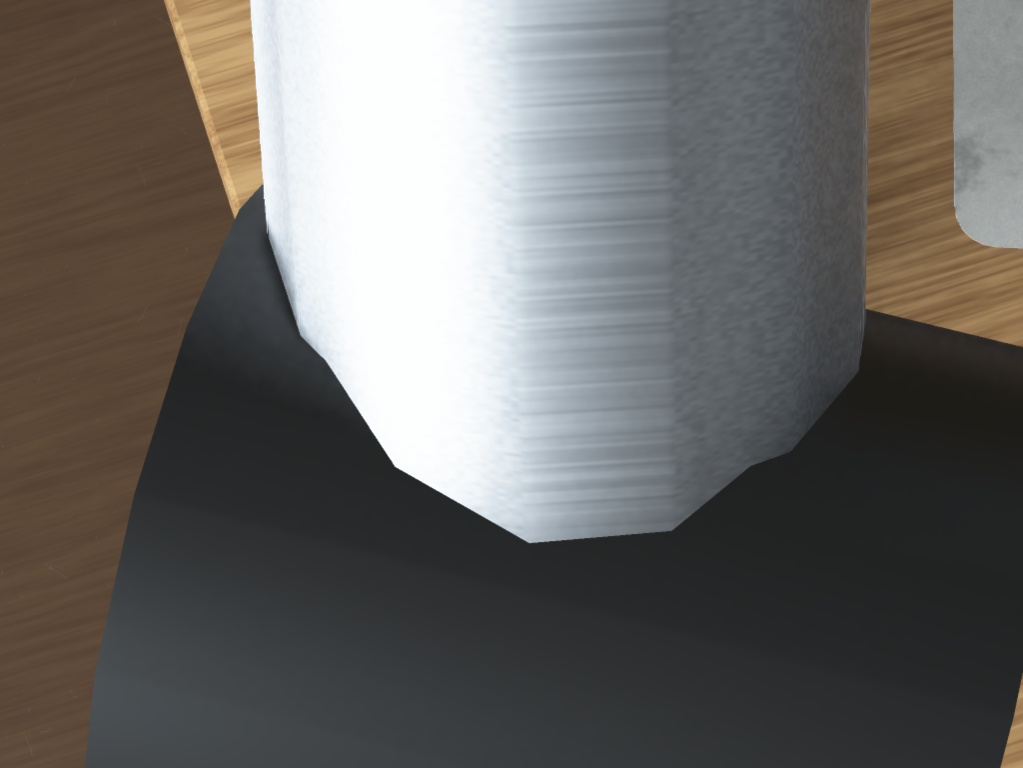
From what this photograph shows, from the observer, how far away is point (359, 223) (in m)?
0.283

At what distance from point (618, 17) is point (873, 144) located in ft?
2.026

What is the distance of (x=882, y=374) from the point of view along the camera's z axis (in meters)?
0.302

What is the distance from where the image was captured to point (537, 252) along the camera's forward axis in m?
0.275

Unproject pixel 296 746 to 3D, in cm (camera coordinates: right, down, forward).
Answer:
(-2.2, 3.6, 29.1)

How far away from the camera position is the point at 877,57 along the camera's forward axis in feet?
2.900

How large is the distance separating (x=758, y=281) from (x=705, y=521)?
25 millimetres

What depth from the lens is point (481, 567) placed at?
0.941ft

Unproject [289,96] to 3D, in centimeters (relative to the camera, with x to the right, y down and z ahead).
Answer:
(-2.2, -2.8, 28.5)

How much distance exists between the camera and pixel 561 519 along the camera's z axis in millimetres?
287

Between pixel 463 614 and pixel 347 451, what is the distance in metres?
0.020

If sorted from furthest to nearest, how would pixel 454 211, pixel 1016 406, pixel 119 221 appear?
pixel 119 221 > pixel 1016 406 > pixel 454 211

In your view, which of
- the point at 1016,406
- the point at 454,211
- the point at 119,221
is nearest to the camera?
the point at 454,211

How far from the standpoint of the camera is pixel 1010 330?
85.7 cm

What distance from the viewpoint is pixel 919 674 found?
28.4 centimetres

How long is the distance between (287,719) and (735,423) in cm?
5.3

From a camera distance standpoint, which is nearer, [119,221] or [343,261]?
[343,261]

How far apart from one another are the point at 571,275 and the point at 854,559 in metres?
0.041

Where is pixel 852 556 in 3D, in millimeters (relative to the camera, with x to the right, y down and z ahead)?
(34, 17, 287)

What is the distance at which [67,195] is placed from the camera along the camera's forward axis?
5.710 ft

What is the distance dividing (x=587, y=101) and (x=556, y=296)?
2.0cm
